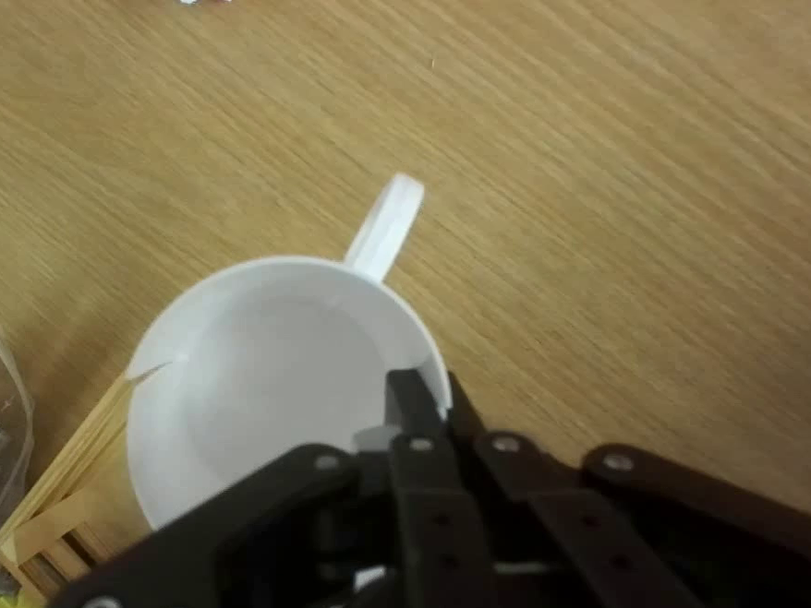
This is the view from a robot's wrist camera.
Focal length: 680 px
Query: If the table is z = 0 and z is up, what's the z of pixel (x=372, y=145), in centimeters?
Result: 0.0 cm
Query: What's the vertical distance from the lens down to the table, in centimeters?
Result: 29.9 cm
